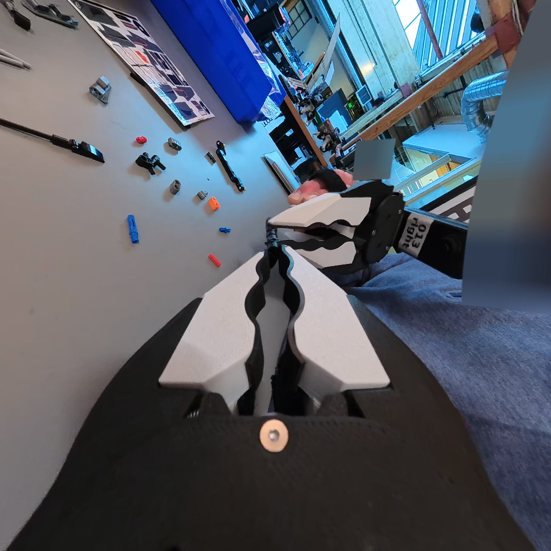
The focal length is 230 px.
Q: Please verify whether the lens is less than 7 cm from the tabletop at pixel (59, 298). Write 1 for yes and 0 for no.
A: 0
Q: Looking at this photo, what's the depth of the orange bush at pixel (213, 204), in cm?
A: 28.5 cm
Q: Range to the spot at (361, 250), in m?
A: 0.241 m
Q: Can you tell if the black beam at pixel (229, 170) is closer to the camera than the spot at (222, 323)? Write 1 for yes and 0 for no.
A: 0
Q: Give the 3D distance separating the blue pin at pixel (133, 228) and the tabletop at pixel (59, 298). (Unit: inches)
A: 2.8 in
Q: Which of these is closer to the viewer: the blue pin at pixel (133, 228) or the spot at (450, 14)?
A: The blue pin at pixel (133, 228)
